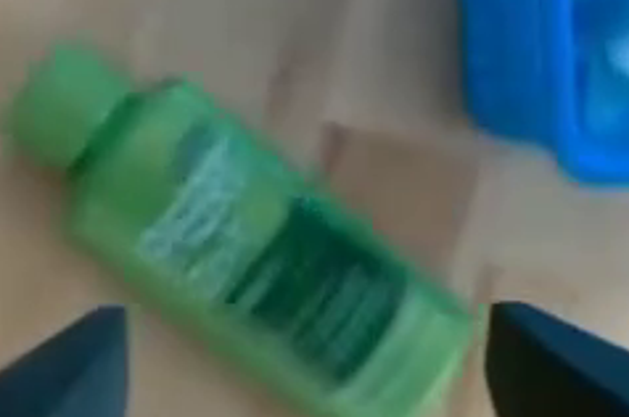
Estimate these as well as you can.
how wide would u say the small green bottle at (244,273) is
I need it in cm. No need to be exact. Number only.
4
Can you tell how far the small green bottle at (244,273) is from the camera? I need it in cm. No need to be exact. Number only.
16
length the small green bottle at (244,273) please
I need it in cm. No need to be exact. Number only.
10
